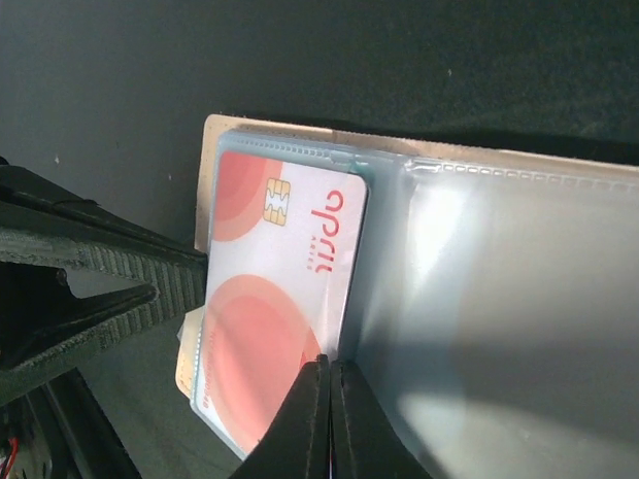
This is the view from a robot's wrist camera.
**Estimate depth: the spot at pixel 623,195. Reply in plain English.**
0.064 metres.

**Estimate depth: the spot at pixel 76,211. Reply in plain English.**
0.123 metres.

**Estimate depth: the spot at pixel 155,235. Reply in plain English.**
0.127 metres.

